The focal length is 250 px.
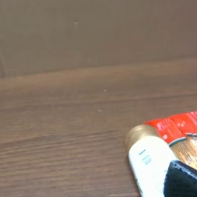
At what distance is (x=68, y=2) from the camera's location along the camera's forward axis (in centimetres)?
55.4

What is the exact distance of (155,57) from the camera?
2.127 feet

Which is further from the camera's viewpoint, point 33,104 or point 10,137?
point 33,104

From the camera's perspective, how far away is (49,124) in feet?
1.436

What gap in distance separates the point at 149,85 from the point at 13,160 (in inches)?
12.26

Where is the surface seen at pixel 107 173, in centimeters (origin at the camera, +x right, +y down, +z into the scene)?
(1.0, 9.6, 34.2)

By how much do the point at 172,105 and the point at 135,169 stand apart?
0.636ft

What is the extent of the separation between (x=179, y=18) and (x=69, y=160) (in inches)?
16.70

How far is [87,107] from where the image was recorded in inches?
18.95

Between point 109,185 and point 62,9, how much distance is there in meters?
0.397

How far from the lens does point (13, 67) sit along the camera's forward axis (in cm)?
61.3

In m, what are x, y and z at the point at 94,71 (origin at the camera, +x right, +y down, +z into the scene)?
(-0.011, -0.066, 0.620)

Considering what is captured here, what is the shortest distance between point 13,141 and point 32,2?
12.71 inches

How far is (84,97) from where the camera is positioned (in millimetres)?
511

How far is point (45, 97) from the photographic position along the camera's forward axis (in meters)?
0.517

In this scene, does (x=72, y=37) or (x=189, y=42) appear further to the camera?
(x=189, y=42)

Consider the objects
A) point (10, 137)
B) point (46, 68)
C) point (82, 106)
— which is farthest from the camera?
point (46, 68)

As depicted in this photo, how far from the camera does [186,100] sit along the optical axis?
49.1 centimetres

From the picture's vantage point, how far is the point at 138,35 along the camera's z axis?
0.615 meters

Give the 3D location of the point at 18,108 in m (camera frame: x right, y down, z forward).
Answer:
(-0.158, 0.021, 0.484)

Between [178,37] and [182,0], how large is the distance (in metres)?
0.084

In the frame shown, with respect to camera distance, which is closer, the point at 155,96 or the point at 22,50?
the point at 155,96

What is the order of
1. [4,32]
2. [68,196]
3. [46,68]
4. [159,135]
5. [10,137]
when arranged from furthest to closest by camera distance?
[46,68]
[4,32]
[10,137]
[159,135]
[68,196]
